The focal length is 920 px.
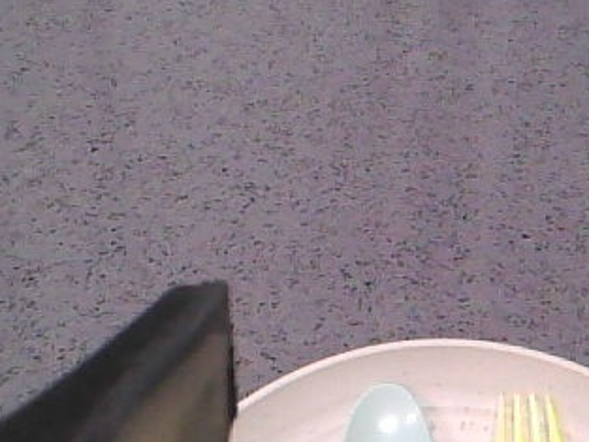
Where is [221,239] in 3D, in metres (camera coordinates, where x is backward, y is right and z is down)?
(-0.401, -0.031, 0.008)

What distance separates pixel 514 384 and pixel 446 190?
0.121 m

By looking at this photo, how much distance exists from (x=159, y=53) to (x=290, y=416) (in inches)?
10.19

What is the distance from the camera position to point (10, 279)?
0.391m

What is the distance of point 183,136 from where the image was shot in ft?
1.497

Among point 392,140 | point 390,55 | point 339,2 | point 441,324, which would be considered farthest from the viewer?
point 339,2

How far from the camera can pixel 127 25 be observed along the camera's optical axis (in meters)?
0.533

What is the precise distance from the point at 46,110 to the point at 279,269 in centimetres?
16.5

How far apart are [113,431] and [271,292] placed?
29.5 cm

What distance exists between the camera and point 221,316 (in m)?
0.109

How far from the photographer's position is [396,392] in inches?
12.68

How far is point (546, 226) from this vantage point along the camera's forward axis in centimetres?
39.6

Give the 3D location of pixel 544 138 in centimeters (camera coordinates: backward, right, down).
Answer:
(-44.2, 12.3, -4.0)

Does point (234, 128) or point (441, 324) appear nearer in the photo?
point (441, 324)

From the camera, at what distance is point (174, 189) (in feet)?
1.402

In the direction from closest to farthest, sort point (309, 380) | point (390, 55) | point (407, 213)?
point (309, 380)
point (407, 213)
point (390, 55)

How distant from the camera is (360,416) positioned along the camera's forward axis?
1.048 ft

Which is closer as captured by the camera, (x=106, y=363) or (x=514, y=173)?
(x=106, y=363)

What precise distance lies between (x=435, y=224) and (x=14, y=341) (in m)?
0.172

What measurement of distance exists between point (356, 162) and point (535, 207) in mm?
87

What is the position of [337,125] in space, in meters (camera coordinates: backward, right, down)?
(-0.458, 0.021, -0.047)

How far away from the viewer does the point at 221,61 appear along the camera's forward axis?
1.654 ft

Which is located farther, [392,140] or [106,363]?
[392,140]
